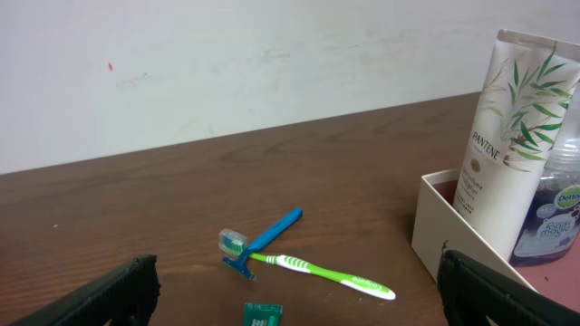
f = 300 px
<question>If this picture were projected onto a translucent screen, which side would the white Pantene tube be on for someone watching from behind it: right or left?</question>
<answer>left</answer>
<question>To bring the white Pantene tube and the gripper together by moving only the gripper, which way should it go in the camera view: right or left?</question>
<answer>right</answer>
